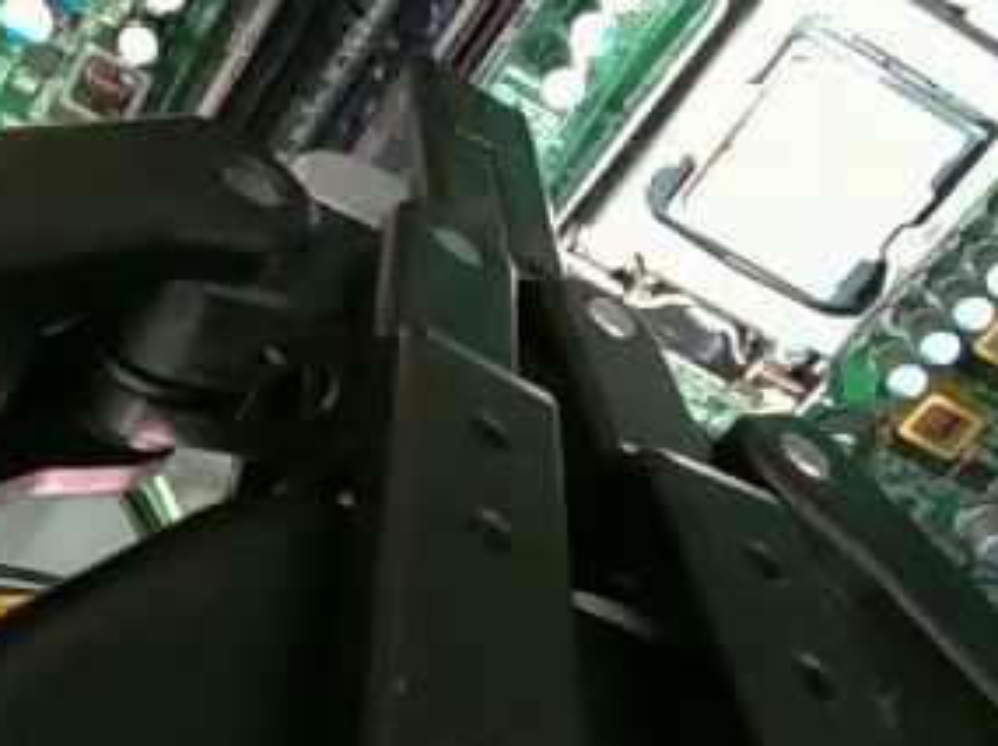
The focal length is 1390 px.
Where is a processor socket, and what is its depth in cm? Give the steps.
Pixel: (845, 120)
Edge pixels: (701, 301), (936, 1)
Span in pixels = √((936 − 701)² + (301 − 1)²) = 381 px
Actual span ≈ 5.5 cm
Depth = focal length × actual span ÷ span in pixels = 1390 × 5.5 ÷ 381 = 20.1 cm
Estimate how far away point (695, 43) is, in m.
0.198
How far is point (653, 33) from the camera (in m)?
0.202
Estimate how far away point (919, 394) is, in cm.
22.1
